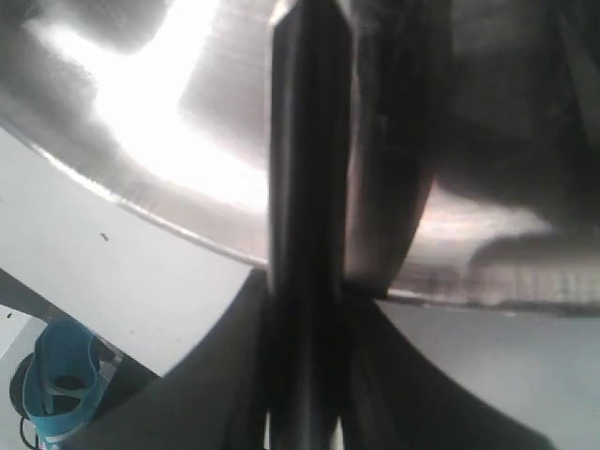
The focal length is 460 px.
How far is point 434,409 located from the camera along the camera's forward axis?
0.202ft

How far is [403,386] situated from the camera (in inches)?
2.63

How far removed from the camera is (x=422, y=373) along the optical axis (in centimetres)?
7.0

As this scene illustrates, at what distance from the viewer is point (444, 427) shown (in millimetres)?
58

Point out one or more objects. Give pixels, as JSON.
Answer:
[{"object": "knife", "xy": [304, 140]}]

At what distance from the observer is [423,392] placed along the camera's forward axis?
65 millimetres

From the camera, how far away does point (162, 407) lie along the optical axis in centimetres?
6.2

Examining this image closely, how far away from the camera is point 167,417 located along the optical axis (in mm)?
60
